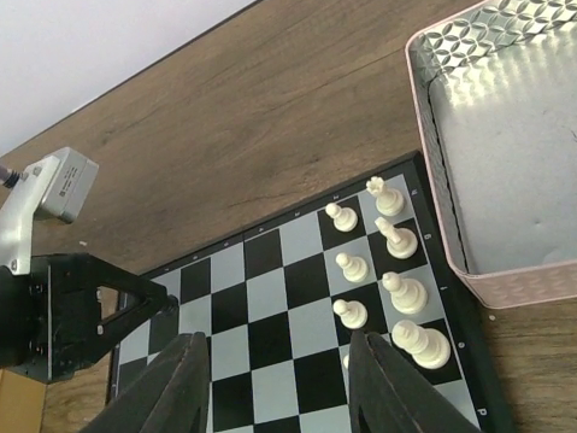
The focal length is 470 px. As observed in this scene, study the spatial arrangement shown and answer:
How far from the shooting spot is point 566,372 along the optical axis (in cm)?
23.0

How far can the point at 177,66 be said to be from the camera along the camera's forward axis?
55.9 centimetres

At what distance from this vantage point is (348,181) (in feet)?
1.070

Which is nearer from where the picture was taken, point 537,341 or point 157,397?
point 157,397

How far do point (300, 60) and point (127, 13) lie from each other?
10.59 inches

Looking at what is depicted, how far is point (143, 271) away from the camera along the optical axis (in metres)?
0.431

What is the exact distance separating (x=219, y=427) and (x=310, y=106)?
25.6 centimetres

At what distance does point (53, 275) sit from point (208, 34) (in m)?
0.396

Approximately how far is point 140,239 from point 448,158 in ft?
0.967

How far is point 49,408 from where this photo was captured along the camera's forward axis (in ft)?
1.387

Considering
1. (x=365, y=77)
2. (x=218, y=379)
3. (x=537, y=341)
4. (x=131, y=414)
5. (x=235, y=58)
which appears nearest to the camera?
(x=131, y=414)

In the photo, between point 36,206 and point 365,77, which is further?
point 365,77

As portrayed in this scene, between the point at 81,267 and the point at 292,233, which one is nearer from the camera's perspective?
the point at 81,267

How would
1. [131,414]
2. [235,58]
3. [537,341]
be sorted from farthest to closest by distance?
[235,58] → [537,341] → [131,414]

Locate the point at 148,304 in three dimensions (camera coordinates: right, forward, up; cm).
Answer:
(-9.6, 32.2, -6.0)

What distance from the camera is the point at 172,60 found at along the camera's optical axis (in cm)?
57.1

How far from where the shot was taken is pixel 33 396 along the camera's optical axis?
0.423 meters

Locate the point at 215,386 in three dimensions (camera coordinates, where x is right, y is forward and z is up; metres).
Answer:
(-0.049, 0.315, -0.112)

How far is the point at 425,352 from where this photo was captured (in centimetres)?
23.5

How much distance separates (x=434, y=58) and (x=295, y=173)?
133mm

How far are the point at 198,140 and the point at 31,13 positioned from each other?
0.298 m

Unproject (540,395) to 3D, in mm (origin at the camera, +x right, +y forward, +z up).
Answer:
(120, 232, -85)

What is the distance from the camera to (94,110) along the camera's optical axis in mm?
636
